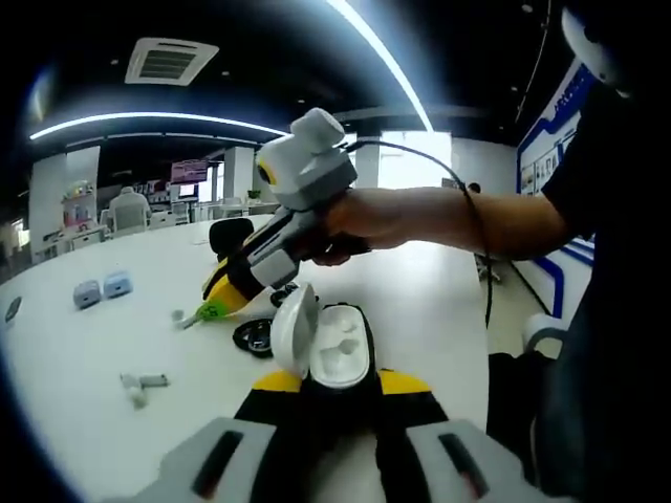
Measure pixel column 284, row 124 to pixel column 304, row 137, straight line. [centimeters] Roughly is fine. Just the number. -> 513
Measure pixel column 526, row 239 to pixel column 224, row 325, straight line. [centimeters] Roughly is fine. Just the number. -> 34
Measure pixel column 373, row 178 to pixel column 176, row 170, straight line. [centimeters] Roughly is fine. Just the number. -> 384
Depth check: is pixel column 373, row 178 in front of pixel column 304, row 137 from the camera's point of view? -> no
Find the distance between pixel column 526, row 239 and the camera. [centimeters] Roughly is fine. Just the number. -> 20
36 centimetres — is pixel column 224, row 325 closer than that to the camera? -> yes
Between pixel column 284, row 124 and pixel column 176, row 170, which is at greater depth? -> pixel column 284, row 124
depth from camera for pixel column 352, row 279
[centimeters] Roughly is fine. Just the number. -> 28
